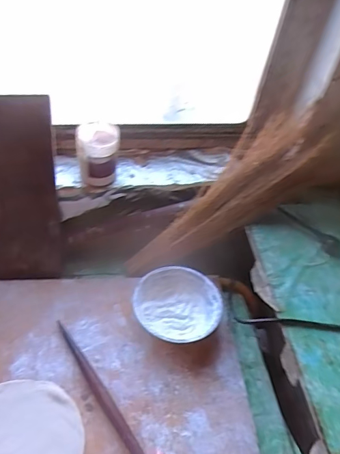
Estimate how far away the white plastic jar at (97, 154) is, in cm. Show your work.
Endpoints: (97, 121), (97, 187)
Physical span ≈ 14.1 cm
Span in pixels = 187 - 121 = 66 px
Focal length ≈ 390 px
Distance from the camera = focal length × physical span / span in pixels = 390 × 14.1 / 66 = 83.3 cm
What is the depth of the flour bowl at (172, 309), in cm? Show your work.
Endpoints: (132, 306), (223, 306)
Physical span ≈ 18.0 cm
Span in pixels = 223 - 132 = 91 px
Distance from the camera = focal length × physical span / span in pixels = 390 × 18.0 / 91 = 77.1 cm
